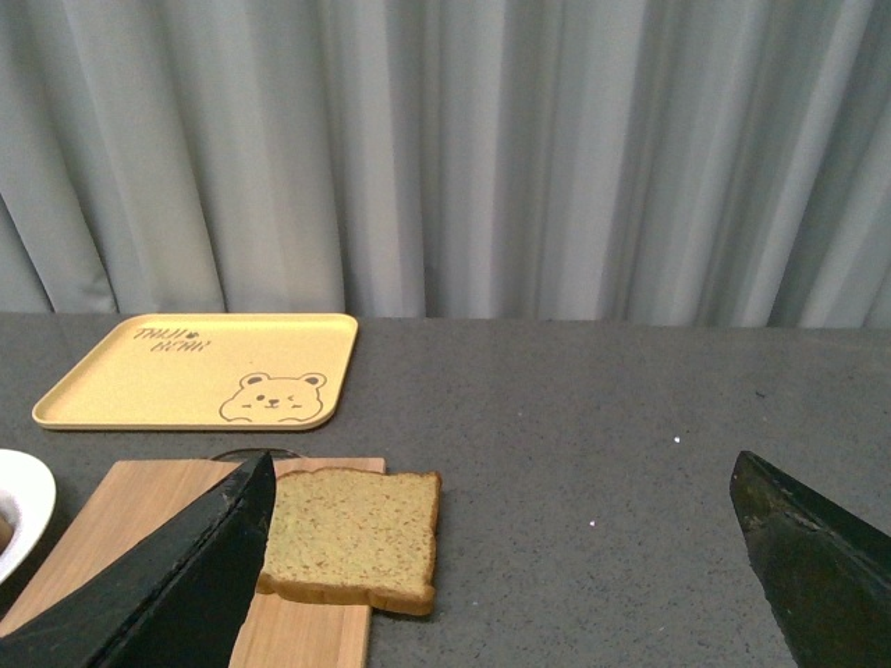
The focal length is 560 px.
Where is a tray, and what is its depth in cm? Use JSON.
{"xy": [240, 372], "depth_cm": 63.7}
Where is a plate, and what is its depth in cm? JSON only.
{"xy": [25, 479], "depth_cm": 45.0}
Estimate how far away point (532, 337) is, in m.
0.711
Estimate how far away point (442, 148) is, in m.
0.688
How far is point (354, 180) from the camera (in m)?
0.689
